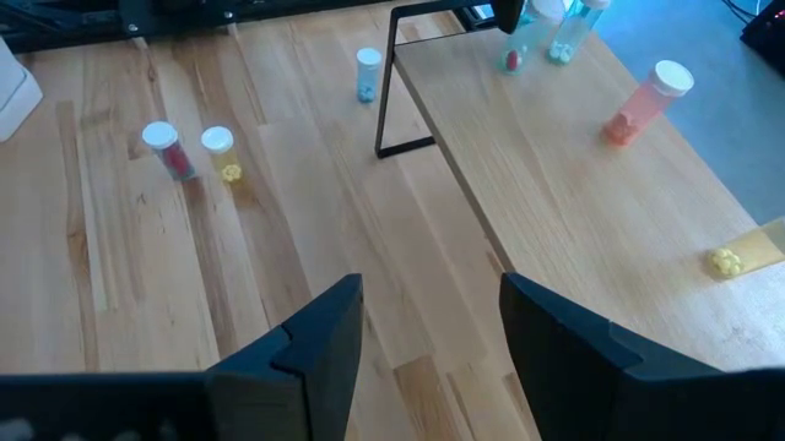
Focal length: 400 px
Prompt: Along the line the hand is pointing, how far ahead of the fingertips does the round white cap seen at column 160, row 134 lie? Report lengths in cm. A rough figure will do.
Response: 26

Prompt: Give the vertical distance between the gripper's pointing direction and the bottle seen at column 669, row 83 in the hand-mounted camera view. Report lengths in cm. A rough figure will do.
Response: up 5

Prompt: What is the depth gap between the gripper fingertips and the bottle seen at column 669, row 83, along the approach direction only? Report lengths in cm. A rough figure will do.
Response: 17

Prompt: I'm aiming for the bottle seen at column 669, row 83: left or right from here?
Response: right

Prompt: Which horizontal and vertical shift centers the end effector on the round white cap seen at column 160, row 134? Report lengths in cm. A rough figure will do.
Response: left 23, up 0

